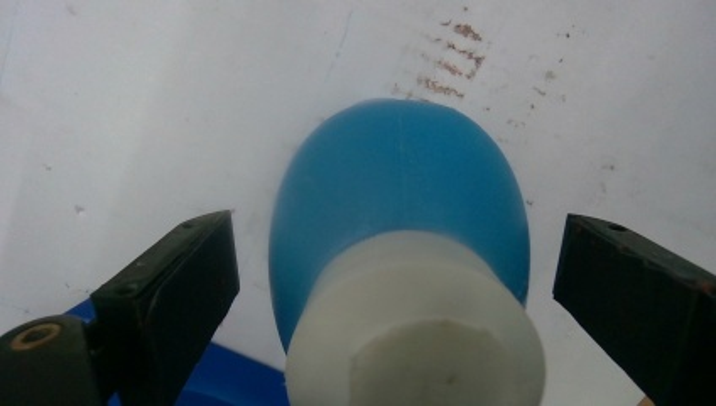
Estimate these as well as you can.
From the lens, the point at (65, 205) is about 24 centimeters away.
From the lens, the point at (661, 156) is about 24 centimeters away.
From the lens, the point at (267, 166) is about 24 centimeters away.
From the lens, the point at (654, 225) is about 25 centimeters away.
